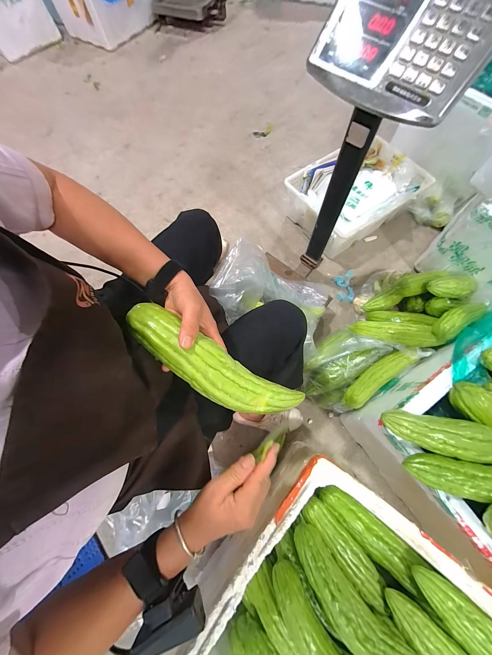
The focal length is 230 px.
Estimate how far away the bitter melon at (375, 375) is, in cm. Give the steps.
Edge pixels: (344, 406), (413, 349)
True size ≈ 26.2 cm
Size in pixels = √((413 - 344)² + (406 - 349)²) = 89 px
Distance from the camera = focal length × true size / size in pixels = 230 × 26.2 / 89 = 67.7 cm
